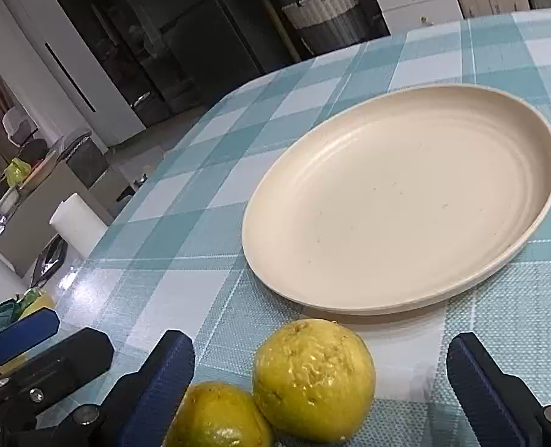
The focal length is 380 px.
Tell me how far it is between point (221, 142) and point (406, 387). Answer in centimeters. 39.1 centimeters
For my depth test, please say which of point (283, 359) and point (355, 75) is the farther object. point (355, 75)
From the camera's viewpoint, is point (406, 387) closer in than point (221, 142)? yep
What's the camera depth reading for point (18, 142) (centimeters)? 353.6 centimeters
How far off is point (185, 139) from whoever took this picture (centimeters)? 56.6 centimeters
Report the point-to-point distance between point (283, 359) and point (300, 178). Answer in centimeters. 17.5 centimeters
